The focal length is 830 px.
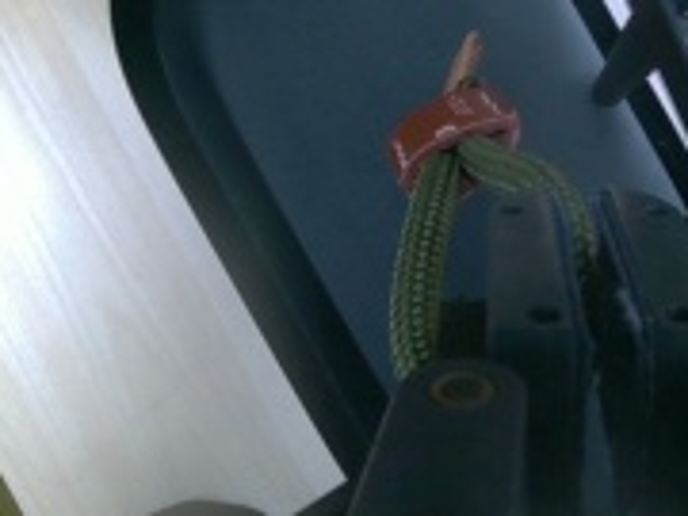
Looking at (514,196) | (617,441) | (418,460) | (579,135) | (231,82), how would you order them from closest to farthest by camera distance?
(418,460), (617,441), (514,196), (579,135), (231,82)

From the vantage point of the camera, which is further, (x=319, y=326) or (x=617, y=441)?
(x=319, y=326)

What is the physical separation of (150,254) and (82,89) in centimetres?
6.6

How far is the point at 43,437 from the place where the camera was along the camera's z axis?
0.35 metres

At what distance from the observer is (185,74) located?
316mm

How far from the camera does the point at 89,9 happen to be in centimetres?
32.5

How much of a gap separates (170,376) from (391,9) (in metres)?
0.16

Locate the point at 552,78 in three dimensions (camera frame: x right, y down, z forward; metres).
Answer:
(0.073, -0.063, 0.283)

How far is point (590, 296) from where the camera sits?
94mm

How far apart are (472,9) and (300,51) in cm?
6.4

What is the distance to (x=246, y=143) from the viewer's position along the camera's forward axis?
0.32 meters

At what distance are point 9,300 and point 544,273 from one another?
30.0 centimetres

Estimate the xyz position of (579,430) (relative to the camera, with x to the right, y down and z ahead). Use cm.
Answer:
(2.2, 1.6, 7.8)

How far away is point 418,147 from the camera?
15.3 cm

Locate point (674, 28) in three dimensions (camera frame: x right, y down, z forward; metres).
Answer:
(0.045, -0.031, 0.105)

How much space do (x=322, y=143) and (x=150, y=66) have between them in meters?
0.07

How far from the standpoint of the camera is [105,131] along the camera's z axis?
0.33 m

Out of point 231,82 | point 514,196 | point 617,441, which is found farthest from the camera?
point 231,82

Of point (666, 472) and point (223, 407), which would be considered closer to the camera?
point (666, 472)

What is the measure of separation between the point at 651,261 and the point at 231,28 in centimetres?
25.2

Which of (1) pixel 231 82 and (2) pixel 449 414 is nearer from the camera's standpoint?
(2) pixel 449 414

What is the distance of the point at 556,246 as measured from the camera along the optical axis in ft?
0.30

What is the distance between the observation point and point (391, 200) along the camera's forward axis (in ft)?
1.00
